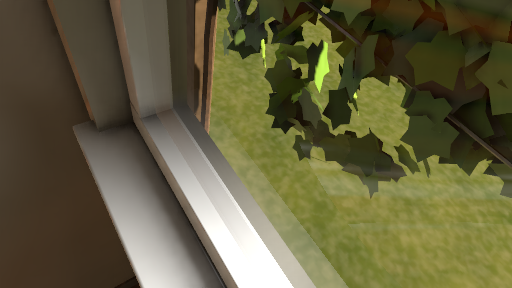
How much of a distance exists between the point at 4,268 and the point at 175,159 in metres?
0.601

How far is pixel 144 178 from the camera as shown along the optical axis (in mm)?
418

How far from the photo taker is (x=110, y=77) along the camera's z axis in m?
0.396

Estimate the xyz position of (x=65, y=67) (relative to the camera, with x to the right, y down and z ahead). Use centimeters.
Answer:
(-26.9, -10.8, 43.7)

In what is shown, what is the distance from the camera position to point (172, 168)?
384 millimetres

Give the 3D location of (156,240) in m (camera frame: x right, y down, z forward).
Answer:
(-0.119, 0.115, 0.370)

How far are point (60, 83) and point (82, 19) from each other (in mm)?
165

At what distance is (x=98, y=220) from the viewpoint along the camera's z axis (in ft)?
2.498

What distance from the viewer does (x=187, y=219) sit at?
0.394 m

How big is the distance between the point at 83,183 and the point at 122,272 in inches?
23.12

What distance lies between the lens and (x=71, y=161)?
0.571 metres

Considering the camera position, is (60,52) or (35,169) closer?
(60,52)

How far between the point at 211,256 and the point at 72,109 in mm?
331

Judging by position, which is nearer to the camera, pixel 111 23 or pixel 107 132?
pixel 111 23

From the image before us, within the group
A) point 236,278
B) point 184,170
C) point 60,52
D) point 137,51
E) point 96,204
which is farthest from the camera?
point 96,204

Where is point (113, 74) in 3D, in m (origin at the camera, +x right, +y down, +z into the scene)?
(-0.182, -0.089, 0.396)

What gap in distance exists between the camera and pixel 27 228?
25.02 inches

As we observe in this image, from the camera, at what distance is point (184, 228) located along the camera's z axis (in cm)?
38.5

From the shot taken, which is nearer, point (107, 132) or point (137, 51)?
point (137, 51)

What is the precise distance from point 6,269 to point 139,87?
62.7 cm

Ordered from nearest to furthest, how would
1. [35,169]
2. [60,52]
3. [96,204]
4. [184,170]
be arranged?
[184,170], [60,52], [35,169], [96,204]

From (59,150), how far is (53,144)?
0.019 metres

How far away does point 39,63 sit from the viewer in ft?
1.356
